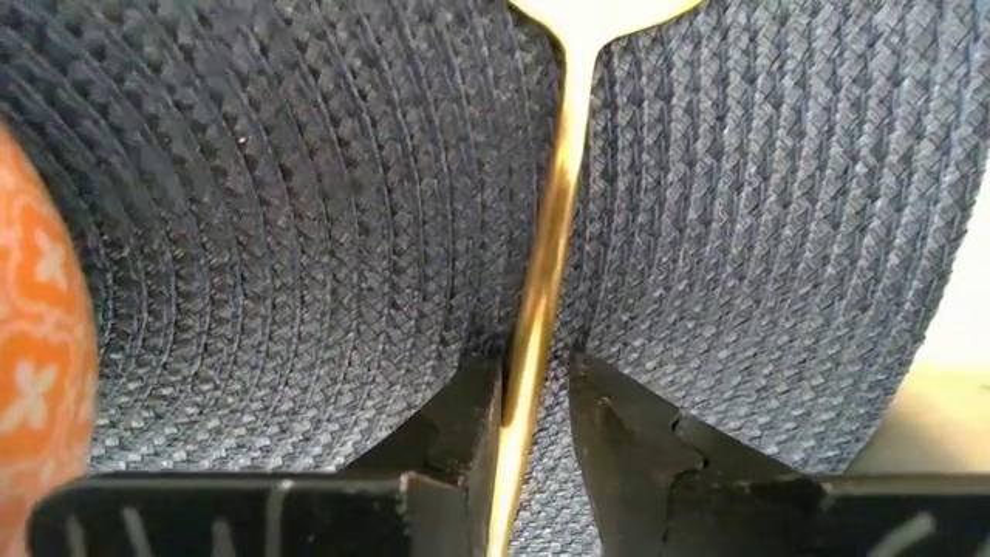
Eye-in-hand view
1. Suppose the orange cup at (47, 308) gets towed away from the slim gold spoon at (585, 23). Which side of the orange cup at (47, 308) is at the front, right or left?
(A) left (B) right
A
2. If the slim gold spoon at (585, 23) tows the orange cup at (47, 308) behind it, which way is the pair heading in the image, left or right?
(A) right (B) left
A
